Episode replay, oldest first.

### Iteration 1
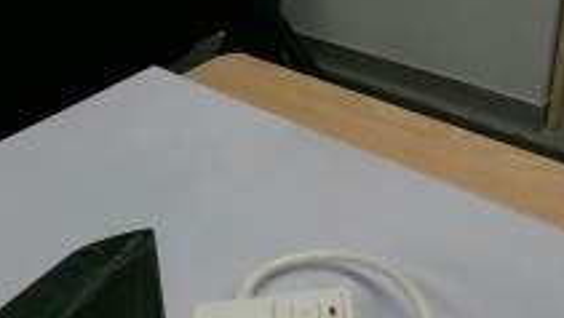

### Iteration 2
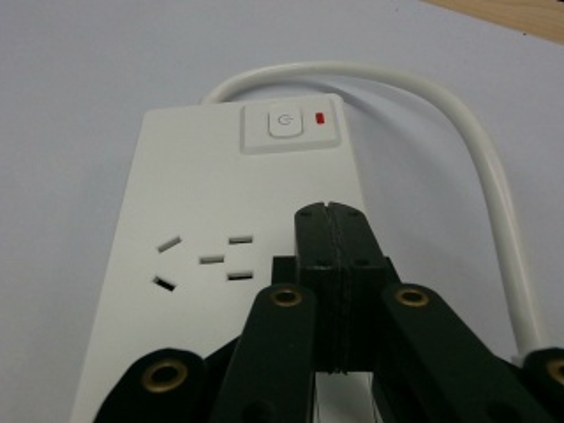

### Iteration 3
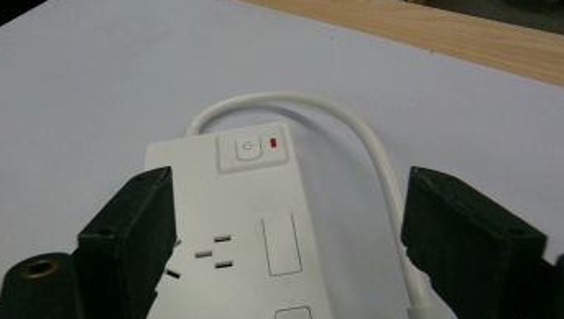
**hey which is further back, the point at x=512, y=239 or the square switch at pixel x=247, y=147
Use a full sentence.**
Of the point at x=512, y=239 and the square switch at pixel x=247, y=147, the camera is farther from the square switch at pixel x=247, y=147.

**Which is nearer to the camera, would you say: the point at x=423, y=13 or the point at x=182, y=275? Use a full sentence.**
Comparing the point at x=423, y=13 and the point at x=182, y=275, the smaller distance from the camera belongs to the point at x=182, y=275.

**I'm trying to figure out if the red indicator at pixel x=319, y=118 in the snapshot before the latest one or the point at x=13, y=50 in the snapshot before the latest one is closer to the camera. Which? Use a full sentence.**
The red indicator at pixel x=319, y=118 in the snapshot before the latest one and the point at x=13, y=50 in the snapshot before the latest one differ in depth, and the closer of them is the red indicator at pixel x=319, y=118 in the snapshot before the latest one.

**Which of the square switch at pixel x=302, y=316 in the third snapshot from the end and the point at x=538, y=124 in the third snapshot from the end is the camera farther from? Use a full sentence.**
Depth comparison of the square switch at pixel x=302, y=316 in the third snapshot from the end and the point at x=538, y=124 in the third snapshot from the end: the farther is the point at x=538, y=124 in the third snapshot from the end.

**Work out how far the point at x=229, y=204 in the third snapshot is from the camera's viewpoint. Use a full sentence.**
The range from the camera to the point at x=229, y=204 in the third snapshot is 17.2 centimetres.

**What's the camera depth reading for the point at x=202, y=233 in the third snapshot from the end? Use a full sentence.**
The z-distance from the camera to the point at x=202, y=233 in the third snapshot from the end is 39.7 centimetres.

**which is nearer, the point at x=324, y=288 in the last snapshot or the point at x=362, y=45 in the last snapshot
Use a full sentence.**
Of the point at x=324, y=288 in the last snapshot and the point at x=362, y=45 in the last snapshot, the one in front from the camera's view is the point at x=324, y=288 in the last snapshot.

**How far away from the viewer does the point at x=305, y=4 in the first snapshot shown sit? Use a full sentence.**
The point at x=305, y=4 in the first snapshot shown sits 183.3 centimetres from the camera.

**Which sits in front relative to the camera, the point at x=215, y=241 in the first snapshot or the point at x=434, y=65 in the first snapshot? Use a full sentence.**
Out of the point at x=215, y=241 in the first snapshot and the point at x=434, y=65 in the first snapshot, closest to the camera is the point at x=215, y=241 in the first snapshot.

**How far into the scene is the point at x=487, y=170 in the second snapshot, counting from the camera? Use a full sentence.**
The z-distance from the camera to the point at x=487, y=170 in the second snapshot is 10.7 centimetres.

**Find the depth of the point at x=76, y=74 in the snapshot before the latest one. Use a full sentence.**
The camera is separated from the point at x=76, y=74 in the snapshot before the latest one by 22.6 centimetres.

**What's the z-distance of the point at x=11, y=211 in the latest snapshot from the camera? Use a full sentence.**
From the lens, the point at x=11, y=211 in the latest snapshot is about 20.9 centimetres away.

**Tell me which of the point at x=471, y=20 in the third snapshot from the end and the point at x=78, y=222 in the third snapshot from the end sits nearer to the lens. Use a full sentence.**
Out of the point at x=471, y=20 in the third snapshot from the end and the point at x=78, y=222 in the third snapshot from the end, closest to the camera is the point at x=78, y=222 in the third snapshot from the end.

